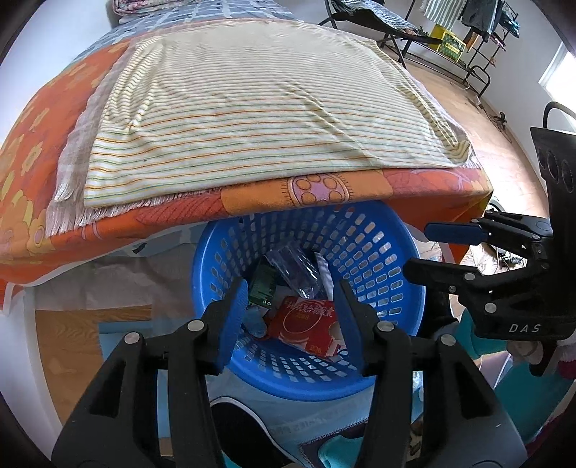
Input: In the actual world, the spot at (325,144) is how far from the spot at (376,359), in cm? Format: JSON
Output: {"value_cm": 18.5}
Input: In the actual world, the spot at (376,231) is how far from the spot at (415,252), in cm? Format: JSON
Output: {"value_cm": 6.5}
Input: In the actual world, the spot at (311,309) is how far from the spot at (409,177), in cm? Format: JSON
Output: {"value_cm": 20.8}
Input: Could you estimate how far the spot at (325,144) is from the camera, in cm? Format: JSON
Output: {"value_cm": 19.9}
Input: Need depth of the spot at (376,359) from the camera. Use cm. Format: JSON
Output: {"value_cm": 6.1}
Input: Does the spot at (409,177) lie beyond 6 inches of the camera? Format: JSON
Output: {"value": true}
